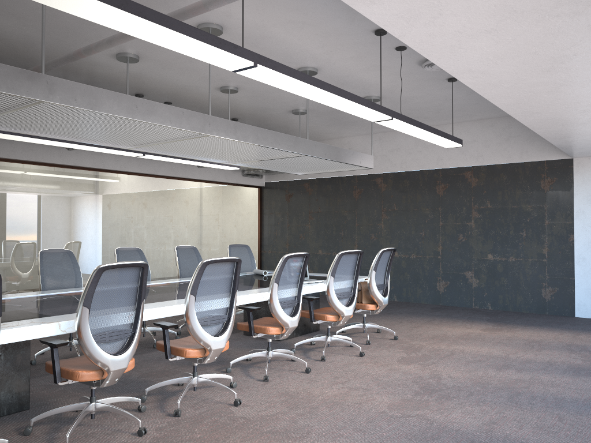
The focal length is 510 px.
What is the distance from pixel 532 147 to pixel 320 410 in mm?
6610

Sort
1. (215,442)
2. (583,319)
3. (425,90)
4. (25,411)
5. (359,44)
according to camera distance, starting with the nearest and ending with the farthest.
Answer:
(215,442) < (25,411) < (359,44) < (425,90) < (583,319)

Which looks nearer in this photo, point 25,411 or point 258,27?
point 25,411

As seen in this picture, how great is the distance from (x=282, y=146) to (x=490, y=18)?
327 cm

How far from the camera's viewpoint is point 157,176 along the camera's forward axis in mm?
9761

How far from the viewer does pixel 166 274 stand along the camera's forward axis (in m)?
9.94

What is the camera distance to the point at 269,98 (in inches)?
300

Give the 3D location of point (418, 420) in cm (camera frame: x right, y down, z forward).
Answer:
(88, 143, 367)

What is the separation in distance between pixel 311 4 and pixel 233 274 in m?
2.44

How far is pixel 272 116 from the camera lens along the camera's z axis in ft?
29.0

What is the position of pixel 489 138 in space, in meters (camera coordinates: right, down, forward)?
(3.41, -1.47, 9.02)

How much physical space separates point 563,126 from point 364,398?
3.82 m

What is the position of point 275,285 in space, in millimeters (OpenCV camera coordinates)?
(-189, 590, 4733)

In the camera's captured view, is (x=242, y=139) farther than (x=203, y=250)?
No

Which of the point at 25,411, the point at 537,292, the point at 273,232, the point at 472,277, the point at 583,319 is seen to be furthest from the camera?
the point at 273,232

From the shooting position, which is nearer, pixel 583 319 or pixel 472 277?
pixel 583 319

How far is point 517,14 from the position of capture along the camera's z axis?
279cm

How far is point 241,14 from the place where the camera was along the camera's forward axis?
4.68 meters

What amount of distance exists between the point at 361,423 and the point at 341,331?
3.33 metres

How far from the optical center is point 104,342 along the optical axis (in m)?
3.33

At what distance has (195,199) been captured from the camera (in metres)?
10.6

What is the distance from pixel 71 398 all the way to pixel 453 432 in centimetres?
298

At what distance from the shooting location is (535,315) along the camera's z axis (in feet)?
27.2
